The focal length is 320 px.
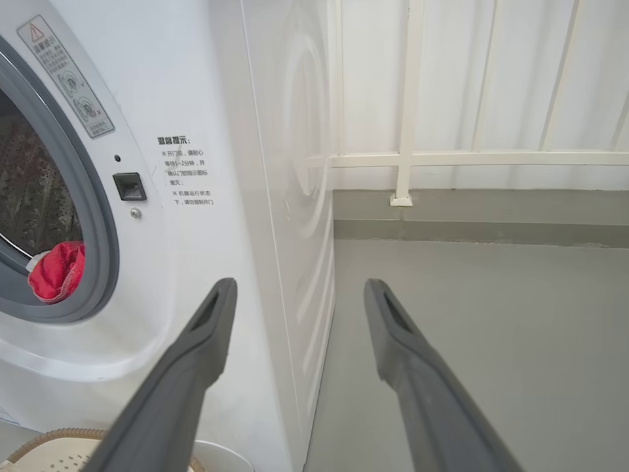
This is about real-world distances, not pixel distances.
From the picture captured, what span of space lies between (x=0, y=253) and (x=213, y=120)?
43.3cm

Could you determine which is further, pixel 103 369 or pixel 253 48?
pixel 103 369

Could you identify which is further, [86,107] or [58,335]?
[58,335]

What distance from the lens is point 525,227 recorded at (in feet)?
2.998

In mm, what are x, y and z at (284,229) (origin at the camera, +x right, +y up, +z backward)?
(-28, 7, -304)

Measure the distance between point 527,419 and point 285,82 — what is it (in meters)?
0.604

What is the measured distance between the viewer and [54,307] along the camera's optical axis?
0.331 meters

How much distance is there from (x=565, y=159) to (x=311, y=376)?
3.093 ft

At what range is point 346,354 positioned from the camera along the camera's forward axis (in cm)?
63.9

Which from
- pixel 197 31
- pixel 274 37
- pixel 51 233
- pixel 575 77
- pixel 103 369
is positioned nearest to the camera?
pixel 197 31

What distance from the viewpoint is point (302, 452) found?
43.2cm

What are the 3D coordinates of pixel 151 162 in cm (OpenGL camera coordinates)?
(-10.6, 4.8, -20.1)

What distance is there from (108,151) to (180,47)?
0.107 metres

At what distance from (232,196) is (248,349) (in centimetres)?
14.5

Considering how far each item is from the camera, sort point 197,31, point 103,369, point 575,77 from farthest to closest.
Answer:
point 575,77 → point 103,369 → point 197,31

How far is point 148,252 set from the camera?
0.871ft

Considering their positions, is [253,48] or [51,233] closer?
[253,48]

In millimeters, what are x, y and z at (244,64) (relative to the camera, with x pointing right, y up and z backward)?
(-44, 109, -198)

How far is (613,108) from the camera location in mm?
886

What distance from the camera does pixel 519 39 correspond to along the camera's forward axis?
2.795ft

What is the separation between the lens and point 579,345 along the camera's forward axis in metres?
0.627

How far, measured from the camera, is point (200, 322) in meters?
0.083

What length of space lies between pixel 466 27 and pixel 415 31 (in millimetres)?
161
